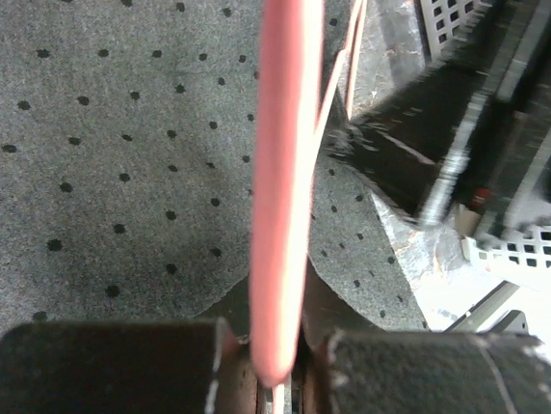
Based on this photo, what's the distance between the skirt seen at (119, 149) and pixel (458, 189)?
It's about 5.3 in.
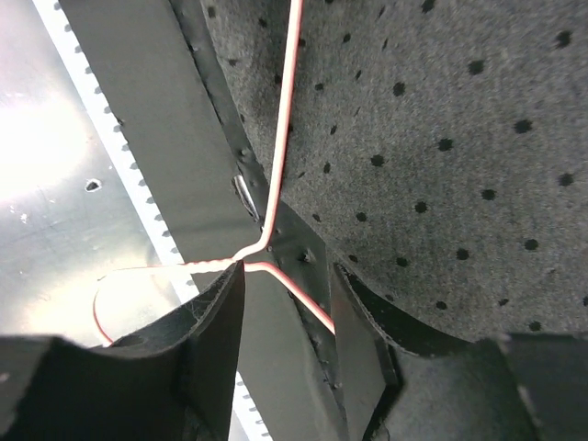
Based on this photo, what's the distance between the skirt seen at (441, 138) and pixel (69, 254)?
It's about 8.6 in.
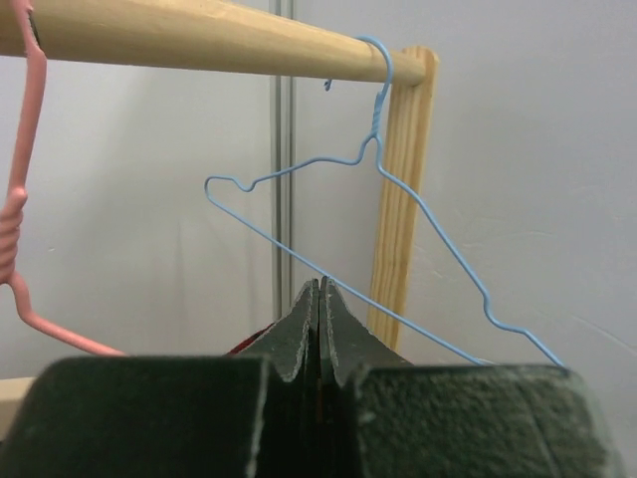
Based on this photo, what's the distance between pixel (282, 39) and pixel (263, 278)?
It's about 20.9 in.
